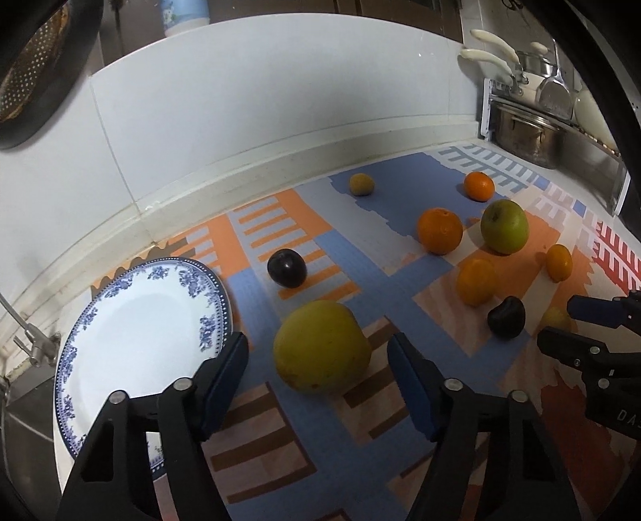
distance from camera to the spot at pixel <116, 238>?
A) 32 inches B) 21 inches C) 14 inches D) 9 inches
D
Say how far the spot at pixel <225, 265> is from the spot at pixel <184, 119>.
A) 5 inches B) 2 inches C) 7 inches D) 4 inches
C
depth from camera for the spot at pixel <310, 346>
Round it.
4 inches
Quick one: depth of the spot at pixel <412, 185>?
A) 11 inches B) 4 inches C) 6 inches
A
What's the as-the-crow-flies distance from the spot at pixel <412, 185> to the spot at pixel <440, 77>?
A) 4 inches B) 12 inches C) 7 inches
B
The spot at pixel <116, 238> to the spot at pixel <310, 346>, how far?
A) 6 inches B) 24 inches C) 12 inches
C
Tell me: the spot at pixel <408, 243> or the spot at pixel <440, 77>, which is nearer the camera?
A) the spot at pixel <408, 243> B) the spot at pixel <440, 77>
A
